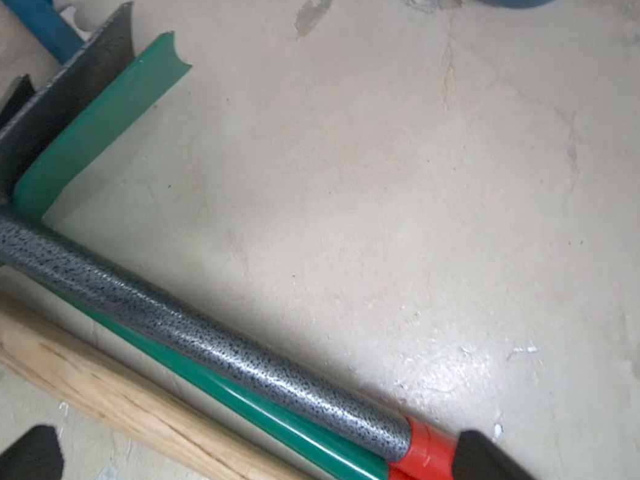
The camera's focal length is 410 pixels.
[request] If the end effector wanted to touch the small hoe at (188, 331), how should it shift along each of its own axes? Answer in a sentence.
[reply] You'd move 0.034 m to the left, 0.041 m down and 0.085 m forward.
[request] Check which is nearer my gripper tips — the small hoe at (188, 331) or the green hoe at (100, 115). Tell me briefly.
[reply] The nearer one: the small hoe.
